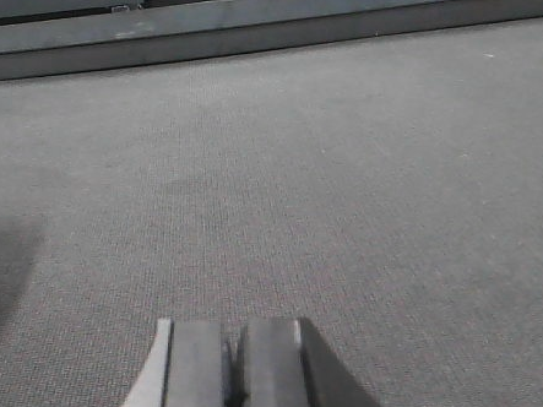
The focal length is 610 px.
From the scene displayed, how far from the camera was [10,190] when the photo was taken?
542 millimetres

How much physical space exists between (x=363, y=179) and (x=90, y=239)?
223 mm

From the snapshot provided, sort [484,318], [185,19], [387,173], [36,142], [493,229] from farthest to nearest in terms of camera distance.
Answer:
[185,19], [36,142], [387,173], [493,229], [484,318]

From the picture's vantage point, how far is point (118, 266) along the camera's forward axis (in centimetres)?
40.6

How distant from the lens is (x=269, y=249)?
1.352 ft

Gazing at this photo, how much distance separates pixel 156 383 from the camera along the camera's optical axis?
9.2cm

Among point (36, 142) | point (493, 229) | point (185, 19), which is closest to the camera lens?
point (493, 229)

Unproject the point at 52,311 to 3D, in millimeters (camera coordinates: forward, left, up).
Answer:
(362, 134, -66)

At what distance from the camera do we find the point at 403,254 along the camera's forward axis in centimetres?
39.6

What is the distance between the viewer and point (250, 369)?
3.75 inches

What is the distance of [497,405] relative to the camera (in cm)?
27.9

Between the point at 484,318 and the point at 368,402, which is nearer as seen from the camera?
the point at 368,402

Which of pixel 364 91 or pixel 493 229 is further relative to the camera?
pixel 364 91

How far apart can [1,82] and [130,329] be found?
2.372ft

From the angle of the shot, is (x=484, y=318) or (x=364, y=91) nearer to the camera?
(x=484, y=318)

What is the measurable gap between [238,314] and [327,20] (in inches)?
26.94

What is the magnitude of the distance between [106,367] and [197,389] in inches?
9.60

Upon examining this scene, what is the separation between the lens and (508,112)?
61.0cm

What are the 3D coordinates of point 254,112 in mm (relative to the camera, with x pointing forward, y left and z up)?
(684, 19, 104)

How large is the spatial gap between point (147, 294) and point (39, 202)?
0.194 metres

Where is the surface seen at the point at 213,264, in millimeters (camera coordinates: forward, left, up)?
(399, 38, -40)

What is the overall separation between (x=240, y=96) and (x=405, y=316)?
0.461 m

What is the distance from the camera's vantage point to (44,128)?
0.701 meters
